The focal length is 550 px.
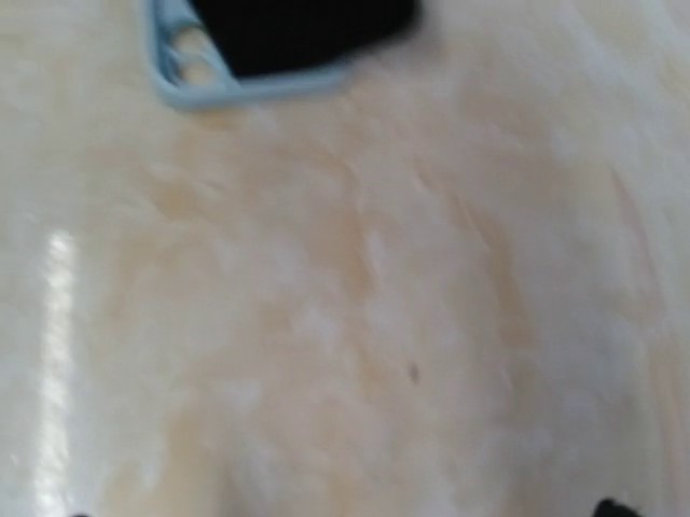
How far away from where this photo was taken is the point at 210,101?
195mm

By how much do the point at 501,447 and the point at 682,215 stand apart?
0.128 metres

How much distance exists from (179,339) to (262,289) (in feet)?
0.098

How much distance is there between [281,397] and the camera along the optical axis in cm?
15.8

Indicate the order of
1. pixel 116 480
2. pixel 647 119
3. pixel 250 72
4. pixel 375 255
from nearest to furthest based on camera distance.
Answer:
pixel 116 480
pixel 375 255
pixel 250 72
pixel 647 119

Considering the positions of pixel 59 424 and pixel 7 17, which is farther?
pixel 7 17

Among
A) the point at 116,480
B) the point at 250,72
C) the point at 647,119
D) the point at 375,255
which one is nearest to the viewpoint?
the point at 116,480

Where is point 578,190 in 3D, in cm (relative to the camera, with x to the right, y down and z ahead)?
(9.2, -2.7, 20.2)

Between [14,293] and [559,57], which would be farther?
[559,57]

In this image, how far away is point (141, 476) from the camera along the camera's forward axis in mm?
144

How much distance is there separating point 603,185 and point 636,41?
9.9 centimetres

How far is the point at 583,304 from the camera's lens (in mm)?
183

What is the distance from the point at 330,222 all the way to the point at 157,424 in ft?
0.275

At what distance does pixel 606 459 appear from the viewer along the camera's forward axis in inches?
6.40

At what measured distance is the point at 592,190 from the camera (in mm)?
203

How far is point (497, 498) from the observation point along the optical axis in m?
0.154

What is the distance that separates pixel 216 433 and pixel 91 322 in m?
0.051

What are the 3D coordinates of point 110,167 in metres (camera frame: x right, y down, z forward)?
(-0.079, -0.031, 0.180)

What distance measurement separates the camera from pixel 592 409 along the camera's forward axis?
0.553 ft

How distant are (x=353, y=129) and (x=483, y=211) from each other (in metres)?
0.056

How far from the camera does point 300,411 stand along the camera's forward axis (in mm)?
157

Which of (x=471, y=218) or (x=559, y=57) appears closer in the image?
(x=471, y=218)

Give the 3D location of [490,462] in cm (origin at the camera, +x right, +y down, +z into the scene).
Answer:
(4.6, 6.2, 15.8)
